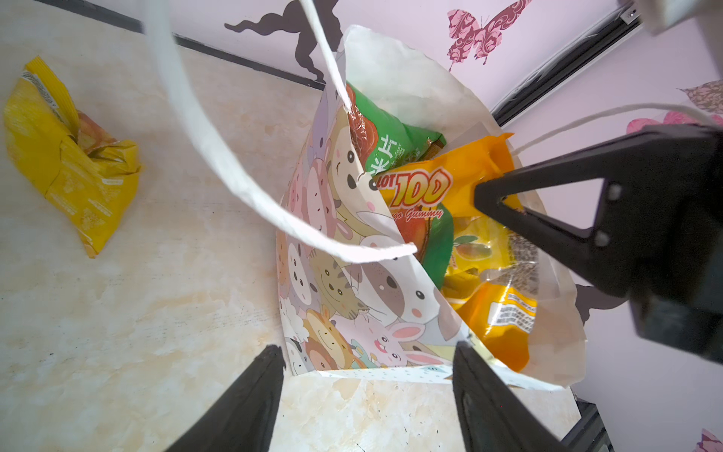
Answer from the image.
From the camera, how far is the yellow packet near <66, 157> (millimetres)? 211 mm.
Give the 3D distance separating the yellow packet near <66, 157> and point <491, 304>. Use millimetres. 349 mm.
At what distance from the camera does point <280, 76> appear (millimetres)? 492 mm.
